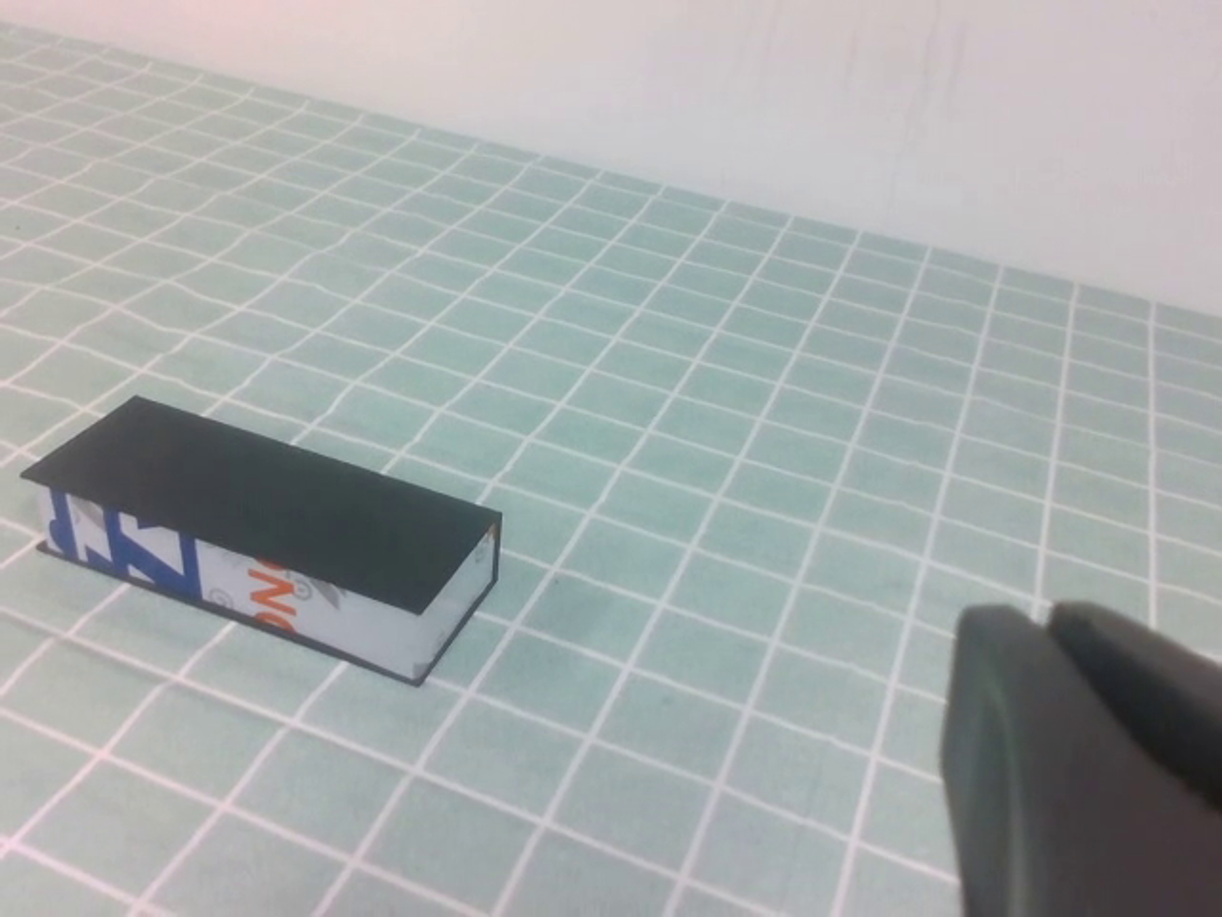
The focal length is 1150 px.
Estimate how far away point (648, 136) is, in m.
0.881
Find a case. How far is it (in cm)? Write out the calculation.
Position in the image: (268, 535)
Opposite edges: (40, 460), (479, 606)
Span in the image = sqrt((479 - 40)^2 + (606 - 460)^2) = 463 px
True span: about 18.4 cm
Depth = focal length * true span / span in the image = 1150 * 18.4 / 463 = 45.7 cm
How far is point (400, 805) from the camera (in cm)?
39.8
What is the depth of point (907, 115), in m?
0.803
